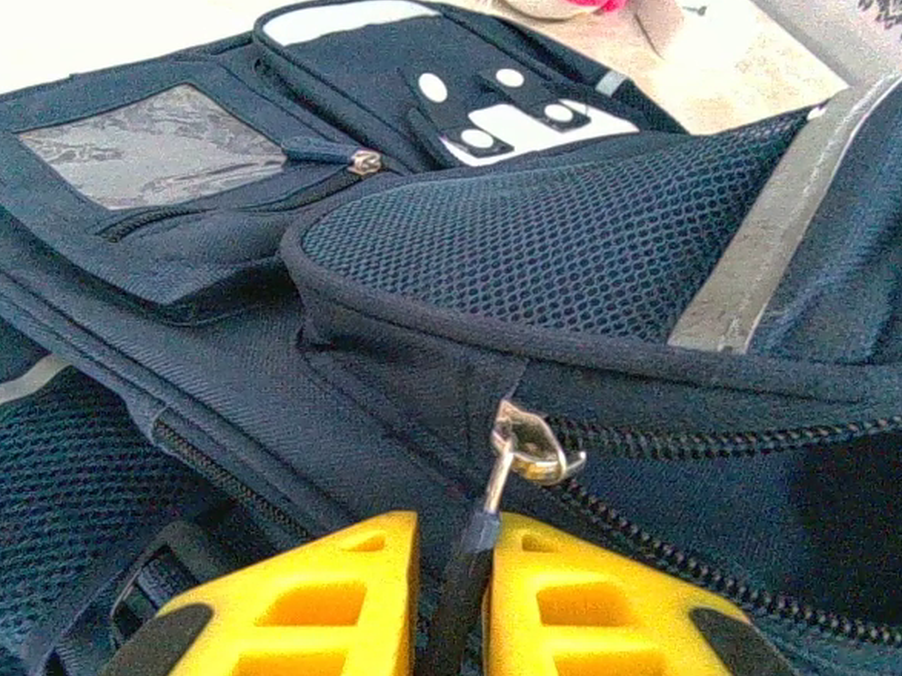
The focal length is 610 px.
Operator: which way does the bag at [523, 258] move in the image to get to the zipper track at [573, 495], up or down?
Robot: Down.
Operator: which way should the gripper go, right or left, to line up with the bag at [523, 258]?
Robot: Right.
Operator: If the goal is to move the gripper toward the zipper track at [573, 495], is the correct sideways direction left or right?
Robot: Right.
